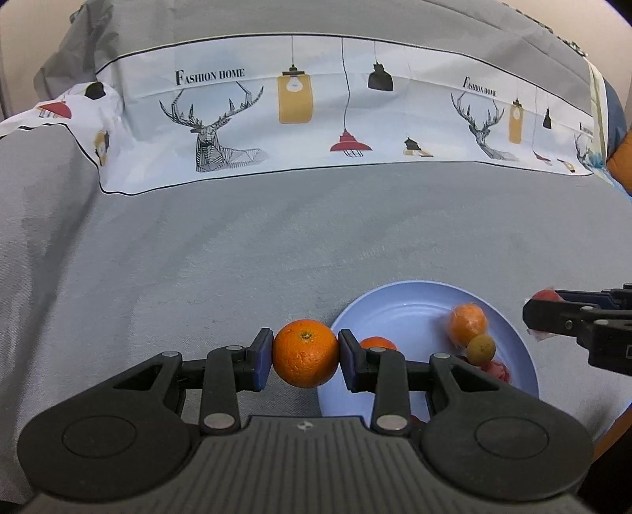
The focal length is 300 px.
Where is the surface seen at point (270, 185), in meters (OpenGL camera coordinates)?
(-0.055, 0.115, -0.415)

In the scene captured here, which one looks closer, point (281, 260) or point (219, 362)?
point (219, 362)

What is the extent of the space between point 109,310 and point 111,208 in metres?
0.197

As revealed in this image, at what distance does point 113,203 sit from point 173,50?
297 mm

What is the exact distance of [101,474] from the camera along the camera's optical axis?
3.5 centimetres

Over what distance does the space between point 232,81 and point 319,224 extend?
0.339 meters

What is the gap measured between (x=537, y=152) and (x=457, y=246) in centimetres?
66.1

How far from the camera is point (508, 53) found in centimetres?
47.8

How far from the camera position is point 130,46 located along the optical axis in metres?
0.347

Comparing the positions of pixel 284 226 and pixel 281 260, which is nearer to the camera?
pixel 281 260

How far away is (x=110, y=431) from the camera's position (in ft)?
0.155

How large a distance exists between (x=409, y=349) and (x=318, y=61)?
513 millimetres

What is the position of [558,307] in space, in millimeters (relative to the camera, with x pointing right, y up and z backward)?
(137, -23, -116)

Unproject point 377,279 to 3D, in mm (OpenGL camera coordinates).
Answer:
(72, -15, -299)

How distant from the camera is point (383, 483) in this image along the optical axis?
42 millimetres

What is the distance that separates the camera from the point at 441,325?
0.254 meters

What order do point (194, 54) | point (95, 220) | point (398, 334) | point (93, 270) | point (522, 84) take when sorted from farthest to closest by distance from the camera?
1. point (522, 84)
2. point (194, 54)
3. point (95, 220)
4. point (93, 270)
5. point (398, 334)

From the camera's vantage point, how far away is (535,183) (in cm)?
50.1

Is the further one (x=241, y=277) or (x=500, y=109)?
(x=500, y=109)

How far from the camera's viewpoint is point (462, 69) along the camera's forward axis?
1.628ft

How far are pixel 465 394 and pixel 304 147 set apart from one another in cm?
49.3

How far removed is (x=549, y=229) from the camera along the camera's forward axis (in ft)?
1.257

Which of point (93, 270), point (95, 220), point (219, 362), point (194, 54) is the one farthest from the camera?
point (194, 54)
